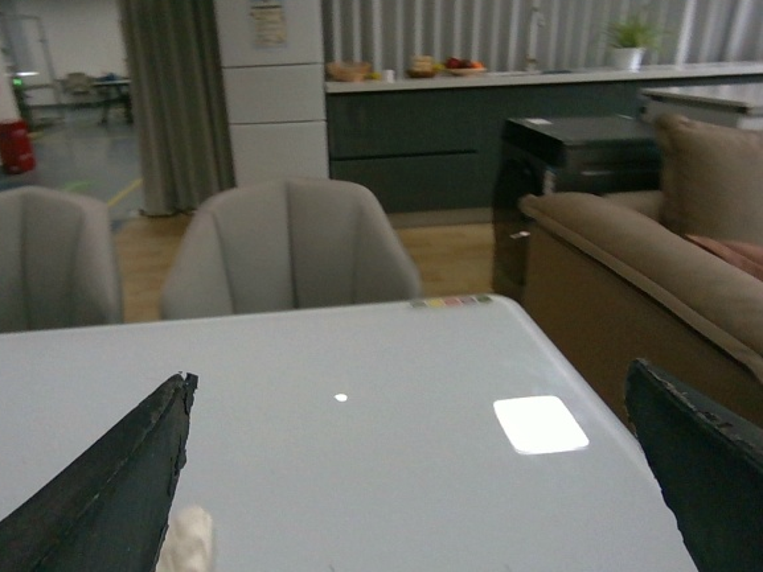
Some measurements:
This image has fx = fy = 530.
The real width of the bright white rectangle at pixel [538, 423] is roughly 83 mm.
